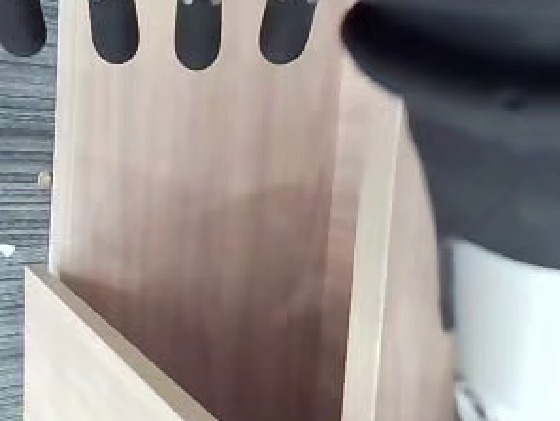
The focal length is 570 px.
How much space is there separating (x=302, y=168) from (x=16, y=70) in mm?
341

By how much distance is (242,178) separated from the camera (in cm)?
63.9

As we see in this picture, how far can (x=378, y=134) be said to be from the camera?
23.7cm

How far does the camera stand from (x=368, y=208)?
0.243 m

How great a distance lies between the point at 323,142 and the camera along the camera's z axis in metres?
0.700

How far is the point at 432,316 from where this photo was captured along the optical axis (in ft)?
0.830

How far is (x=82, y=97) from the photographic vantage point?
52.1 centimetres

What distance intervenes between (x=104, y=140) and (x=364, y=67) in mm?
514

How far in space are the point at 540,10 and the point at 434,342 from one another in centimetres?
22.5

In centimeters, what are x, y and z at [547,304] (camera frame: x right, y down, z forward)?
(2.2, 0.8, 5.4)

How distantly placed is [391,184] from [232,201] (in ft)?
1.365

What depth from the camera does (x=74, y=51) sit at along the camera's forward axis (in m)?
0.514

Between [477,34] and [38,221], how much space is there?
59.0 cm

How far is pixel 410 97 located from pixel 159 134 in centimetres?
53.7

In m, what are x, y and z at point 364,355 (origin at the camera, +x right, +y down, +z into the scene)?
(0.033, 0.058, 0.247)

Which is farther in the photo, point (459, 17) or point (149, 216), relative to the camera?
point (149, 216)

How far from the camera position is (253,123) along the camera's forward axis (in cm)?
63.5

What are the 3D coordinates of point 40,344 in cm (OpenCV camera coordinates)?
(-22.8, 12.8, 53.0)

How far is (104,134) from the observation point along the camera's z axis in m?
0.540
